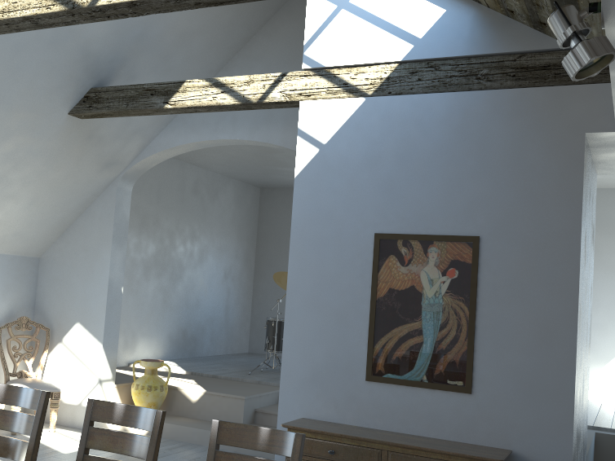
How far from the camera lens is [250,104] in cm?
580

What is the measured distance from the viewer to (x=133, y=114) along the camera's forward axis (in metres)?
6.39

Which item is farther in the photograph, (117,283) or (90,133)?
(117,283)

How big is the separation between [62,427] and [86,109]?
11.5 ft

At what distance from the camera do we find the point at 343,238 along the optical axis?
17.4ft

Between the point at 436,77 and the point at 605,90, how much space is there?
111 cm

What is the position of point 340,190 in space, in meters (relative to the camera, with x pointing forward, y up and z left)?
(5.34, 0.29, -0.24)

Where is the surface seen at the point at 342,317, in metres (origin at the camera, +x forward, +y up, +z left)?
(5.23, -0.63, -0.25)

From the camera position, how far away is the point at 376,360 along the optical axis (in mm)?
5087

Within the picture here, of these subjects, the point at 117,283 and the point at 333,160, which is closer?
the point at 333,160

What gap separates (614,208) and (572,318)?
6.63 m

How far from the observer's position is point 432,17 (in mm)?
5199

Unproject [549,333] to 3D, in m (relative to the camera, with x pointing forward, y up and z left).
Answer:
(4.65, -0.66, -1.53)

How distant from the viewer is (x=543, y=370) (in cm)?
464

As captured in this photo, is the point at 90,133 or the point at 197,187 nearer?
the point at 90,133

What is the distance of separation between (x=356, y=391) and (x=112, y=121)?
368 cm

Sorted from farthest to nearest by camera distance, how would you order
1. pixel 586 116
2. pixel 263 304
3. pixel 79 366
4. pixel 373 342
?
pixel 263 304 → pixel 79 366 → pixel 373 342 → pixel 586 116

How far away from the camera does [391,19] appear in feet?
17.5

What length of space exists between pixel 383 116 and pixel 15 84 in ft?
9.98

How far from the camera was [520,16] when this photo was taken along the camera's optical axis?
481 centimetres

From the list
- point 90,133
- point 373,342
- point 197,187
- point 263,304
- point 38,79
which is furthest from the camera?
point 263,304

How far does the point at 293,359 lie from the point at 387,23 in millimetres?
2573

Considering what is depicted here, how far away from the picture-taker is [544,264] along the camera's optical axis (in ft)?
15.4
